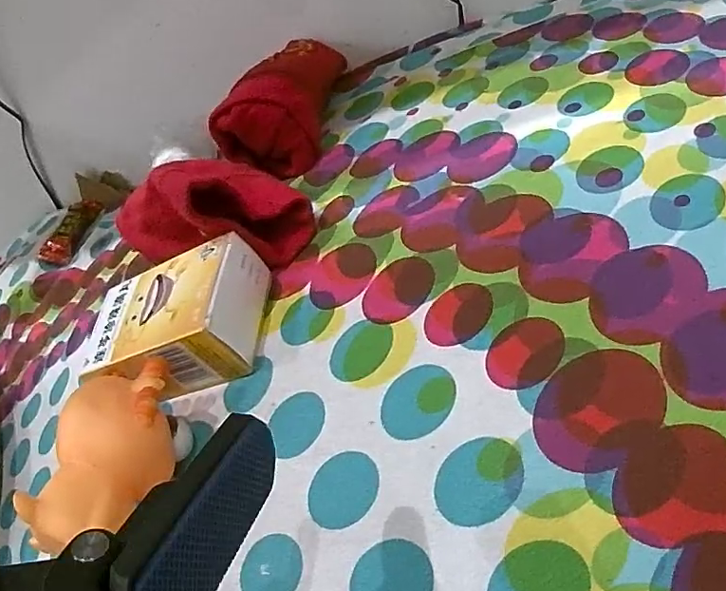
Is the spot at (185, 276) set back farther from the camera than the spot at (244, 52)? No.
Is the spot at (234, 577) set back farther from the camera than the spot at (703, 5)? No.
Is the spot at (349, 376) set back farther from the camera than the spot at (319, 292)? No.
